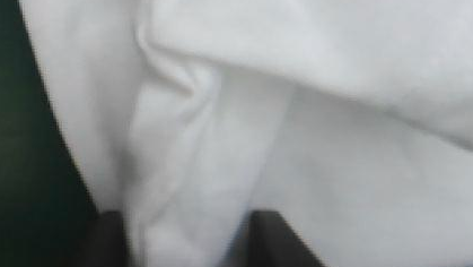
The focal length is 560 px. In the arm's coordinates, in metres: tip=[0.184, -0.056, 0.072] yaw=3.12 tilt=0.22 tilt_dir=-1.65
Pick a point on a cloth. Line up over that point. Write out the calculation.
Cloth: pixel (313, 40)
Going straight down, the gripper lands at: (197, 249)
Error right in the image ≈ 0.020 m
Error up in the image ≈ 0.044 m
Image right, in the arm's axes = (cos(yaw), sin(yaw)) = (cos(3.12), sin(3.12)) = (-1.000, 0.022)
Image up, in the arm's axes = (-sin(yaw), cos(yaw)) = (-0.022, -1.000)
Move = error right × image right + error up × image up = 0.020 × (-1.000, 0.022) + 0.044 × (-0.022, -1.000) = (-0.021, -0.044) m
Target = tip + move = (0.184, -0.056) + (-0.021, -0.044) = (0.163, -0.100) m
Distance to move = √((-0.021)² + (-0.044)²) = 0.049 m
Lined up before the move (within 0.02 m)? 0.049 ≥ 0.02, so no
